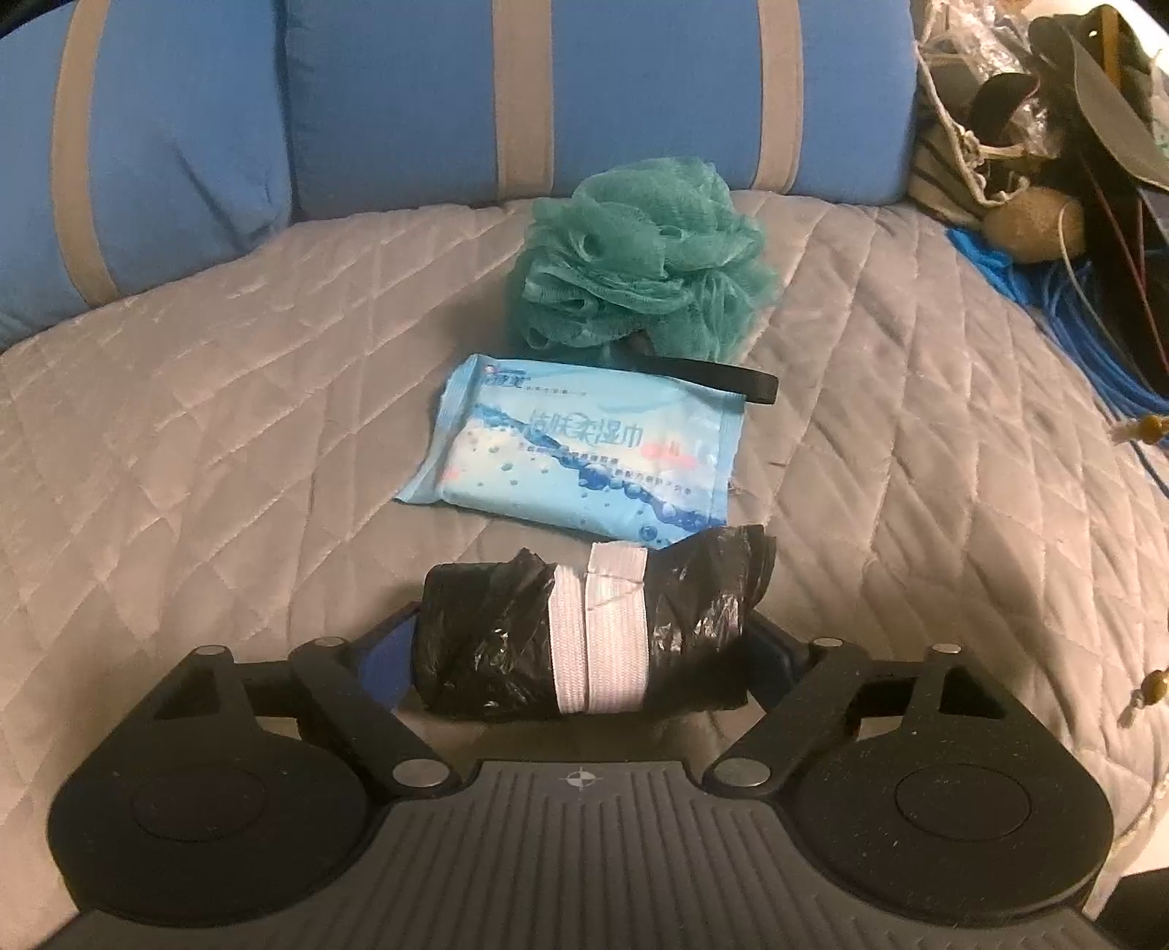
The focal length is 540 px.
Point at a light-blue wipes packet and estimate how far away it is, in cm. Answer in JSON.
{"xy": [622, 457], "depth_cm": 18.8}
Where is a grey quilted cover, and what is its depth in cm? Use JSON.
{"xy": [209, 446], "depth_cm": 20.5}
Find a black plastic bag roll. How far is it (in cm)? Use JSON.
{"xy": [484, 631], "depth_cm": 11.6}
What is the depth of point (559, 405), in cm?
20.2
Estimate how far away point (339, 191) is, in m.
0.345
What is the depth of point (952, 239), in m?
0.384
